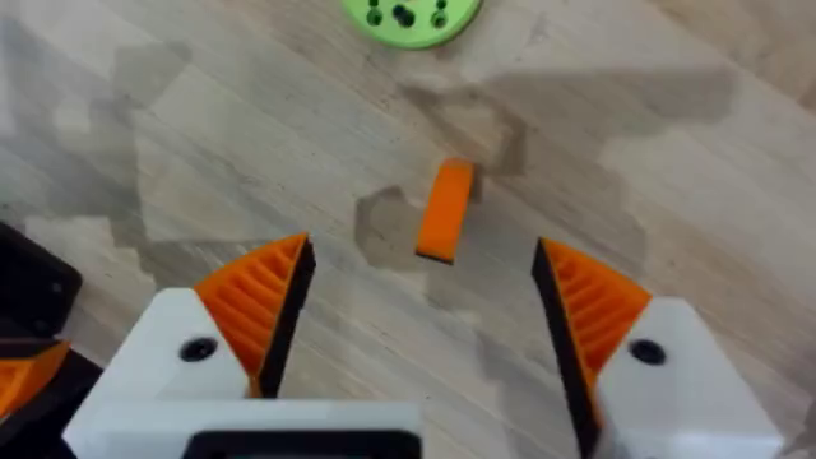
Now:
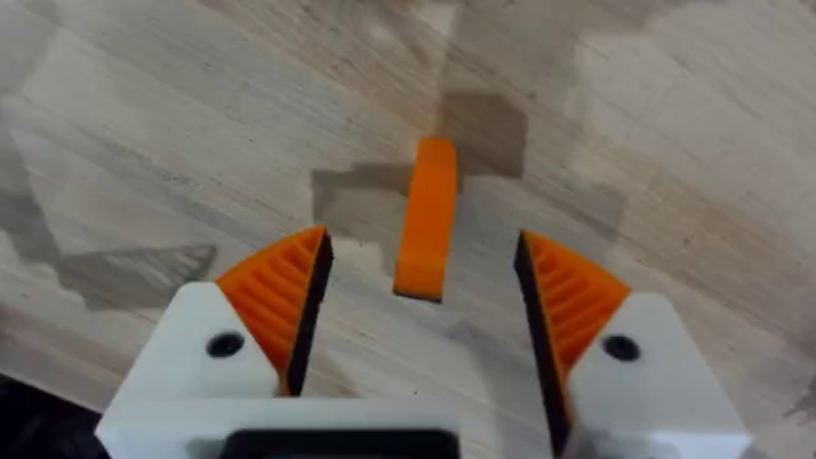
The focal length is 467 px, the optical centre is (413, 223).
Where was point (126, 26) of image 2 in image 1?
[235, 63]
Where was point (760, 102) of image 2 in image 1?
[726, 145]
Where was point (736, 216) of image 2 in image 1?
[715, 242]
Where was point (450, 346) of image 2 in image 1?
[462, 350]
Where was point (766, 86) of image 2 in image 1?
[730, 132]
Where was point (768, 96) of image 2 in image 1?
[732, 140]
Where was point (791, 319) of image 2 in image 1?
[776, 347]
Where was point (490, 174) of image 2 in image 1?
[502, 192]
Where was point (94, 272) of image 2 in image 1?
[170, 258]
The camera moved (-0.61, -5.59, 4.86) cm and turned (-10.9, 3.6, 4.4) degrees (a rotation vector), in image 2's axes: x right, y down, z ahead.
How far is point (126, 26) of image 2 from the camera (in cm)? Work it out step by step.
In image 1: (235, 63)
Lens distortion: small
Without the rotation = (235, 63) rotated by (10.9, -3.6, -4.4) degrees = (166, -33)
Disparity in y = -33 - 26 = -59 px
Pixels from centre = -33 - 223 = -256 px
Depth = (focal length * move down - pixels from centre * move ahead) / disparity = (467 * (-5.59) - (-256) * 4.86) / (-59) = (-2610.53 - (-1244.16)) / (-59) = -1366.37 / (-59) = 23.2 cm
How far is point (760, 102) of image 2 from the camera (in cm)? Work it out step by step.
In image 1: (726, 145)
Lens distortion: small
Without the rotation = (726, 145) rotated by (10.9, -3.6, -4.4) degrees = (691, 31)
Disparity in y = 31 - 102 = -71 px
Pixels from centre = 31 - 223 = -192 px
Depth = (focal length * move down - pixels from centre * move ahead) / disparity = (467 * (-5.59) - (-192) * 4.86) / (-71) = (-2610.53 - (-933.12)) / (-71) = -1677.41 / (-71) = 23.6 cm
